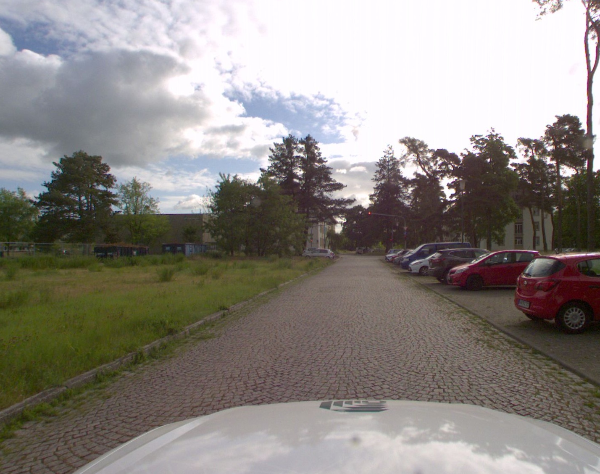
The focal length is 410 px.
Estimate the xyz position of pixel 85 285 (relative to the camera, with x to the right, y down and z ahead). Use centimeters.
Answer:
(-905, 211, 1870)

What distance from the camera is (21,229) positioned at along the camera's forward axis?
7858 centimetres

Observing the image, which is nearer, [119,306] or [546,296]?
[546,296]

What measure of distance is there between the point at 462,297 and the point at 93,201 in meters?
75.0

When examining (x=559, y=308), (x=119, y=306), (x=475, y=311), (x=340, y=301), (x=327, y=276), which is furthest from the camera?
(x=327, y=276)

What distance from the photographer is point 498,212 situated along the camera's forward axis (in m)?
59.0

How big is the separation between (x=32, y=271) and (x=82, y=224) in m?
49.9

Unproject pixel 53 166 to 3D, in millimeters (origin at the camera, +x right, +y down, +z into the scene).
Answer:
(-41591, -11878, 76126)

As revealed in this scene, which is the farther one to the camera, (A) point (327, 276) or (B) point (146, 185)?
(B) point (146, 185)

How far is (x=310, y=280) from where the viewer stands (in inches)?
827

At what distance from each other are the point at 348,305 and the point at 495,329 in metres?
4.03

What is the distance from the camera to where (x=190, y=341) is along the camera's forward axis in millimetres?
7742

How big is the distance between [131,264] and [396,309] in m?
25.7

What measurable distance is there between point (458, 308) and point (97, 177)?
3298 inches

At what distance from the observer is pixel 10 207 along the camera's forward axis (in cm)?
8122

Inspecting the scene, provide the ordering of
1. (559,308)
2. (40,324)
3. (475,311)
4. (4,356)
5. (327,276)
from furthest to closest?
(327,276) → (475,311) → (40,324) → (559,308) → (4,356)

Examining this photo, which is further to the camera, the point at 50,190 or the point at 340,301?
the point at 50,190

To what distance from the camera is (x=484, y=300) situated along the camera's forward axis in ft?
39.2

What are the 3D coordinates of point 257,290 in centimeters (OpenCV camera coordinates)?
(-139, 187, 1450)

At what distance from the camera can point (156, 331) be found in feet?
24.9

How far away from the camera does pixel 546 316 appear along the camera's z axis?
7.06 metres

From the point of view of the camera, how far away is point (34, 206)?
76.6m

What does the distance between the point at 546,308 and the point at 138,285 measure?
14.8 m
